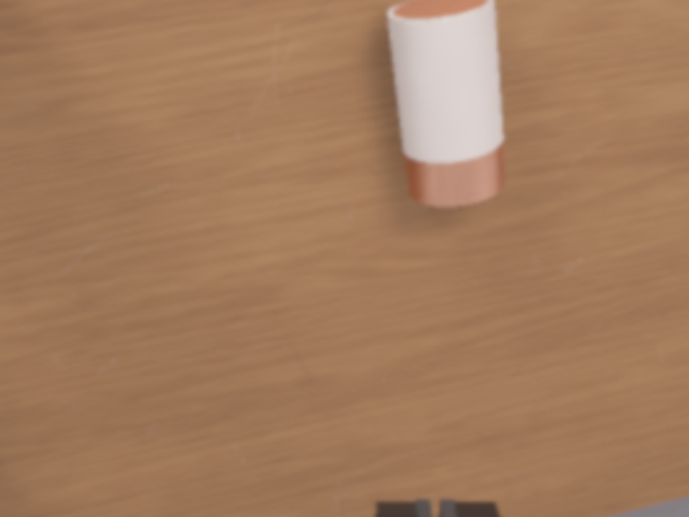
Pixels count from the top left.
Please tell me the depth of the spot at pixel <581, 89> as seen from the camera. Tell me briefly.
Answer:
Depth: 349 mm.
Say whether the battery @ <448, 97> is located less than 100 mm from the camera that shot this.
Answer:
no
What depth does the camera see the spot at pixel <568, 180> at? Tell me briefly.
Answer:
363 mm, roughly.
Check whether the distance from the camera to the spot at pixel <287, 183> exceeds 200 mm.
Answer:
yes
